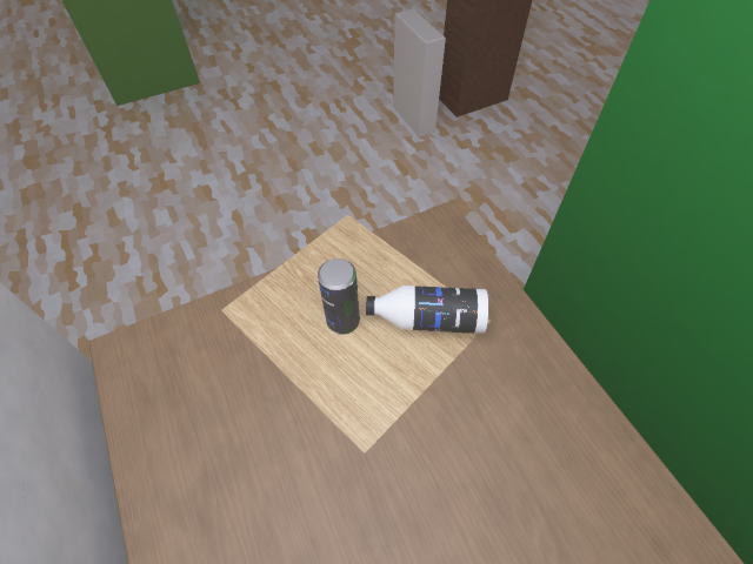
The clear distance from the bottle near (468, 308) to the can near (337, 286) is 1.1 centimeters.
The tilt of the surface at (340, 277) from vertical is 89 degrees.
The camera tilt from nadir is 34 degrees.
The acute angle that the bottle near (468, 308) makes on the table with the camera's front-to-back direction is 85 degrees.
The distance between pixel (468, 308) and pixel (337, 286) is 19.9 centimeters.
